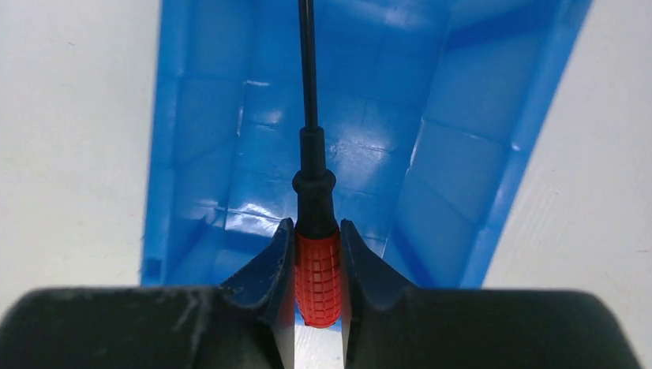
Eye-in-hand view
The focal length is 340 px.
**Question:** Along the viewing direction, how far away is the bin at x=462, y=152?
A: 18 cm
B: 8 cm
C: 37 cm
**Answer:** A

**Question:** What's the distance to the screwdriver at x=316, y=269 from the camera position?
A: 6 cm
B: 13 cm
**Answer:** B

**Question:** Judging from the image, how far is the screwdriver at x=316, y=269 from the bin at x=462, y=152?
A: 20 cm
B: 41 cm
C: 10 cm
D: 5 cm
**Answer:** C

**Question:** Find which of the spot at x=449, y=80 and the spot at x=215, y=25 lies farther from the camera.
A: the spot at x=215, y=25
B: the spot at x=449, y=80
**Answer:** B

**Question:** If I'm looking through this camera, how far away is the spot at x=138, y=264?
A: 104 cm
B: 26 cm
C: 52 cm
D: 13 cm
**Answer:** B

